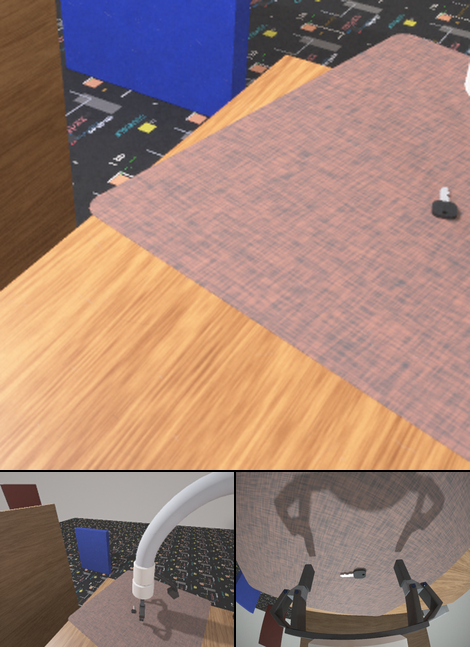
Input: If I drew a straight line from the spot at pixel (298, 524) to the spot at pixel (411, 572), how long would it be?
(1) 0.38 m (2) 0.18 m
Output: (2)
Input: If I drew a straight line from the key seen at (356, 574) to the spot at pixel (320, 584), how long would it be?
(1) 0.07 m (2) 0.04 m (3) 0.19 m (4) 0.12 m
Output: (1)
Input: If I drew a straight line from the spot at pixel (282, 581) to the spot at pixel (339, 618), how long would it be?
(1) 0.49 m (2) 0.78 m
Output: (1)
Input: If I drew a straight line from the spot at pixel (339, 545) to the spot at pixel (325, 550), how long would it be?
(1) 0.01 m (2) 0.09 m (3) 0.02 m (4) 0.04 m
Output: (3)
